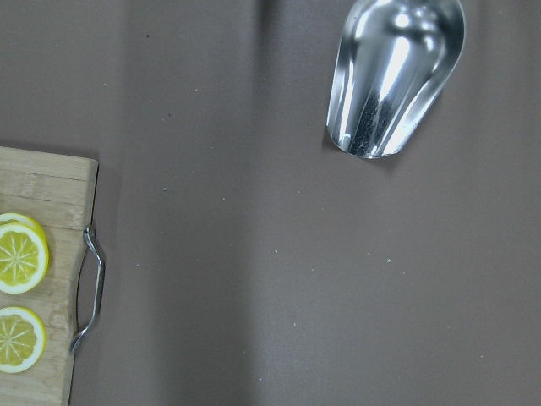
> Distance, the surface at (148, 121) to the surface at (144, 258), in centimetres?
Around 12.8 cm.
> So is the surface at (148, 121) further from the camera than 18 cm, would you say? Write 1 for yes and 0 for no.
1
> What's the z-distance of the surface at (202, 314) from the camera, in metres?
Its depth is about 0.363 m.
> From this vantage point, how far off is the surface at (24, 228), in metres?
About 0.335 m.
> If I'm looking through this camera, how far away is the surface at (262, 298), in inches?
Approximately 14.2 in.
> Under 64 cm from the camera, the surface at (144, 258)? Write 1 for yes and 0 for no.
1
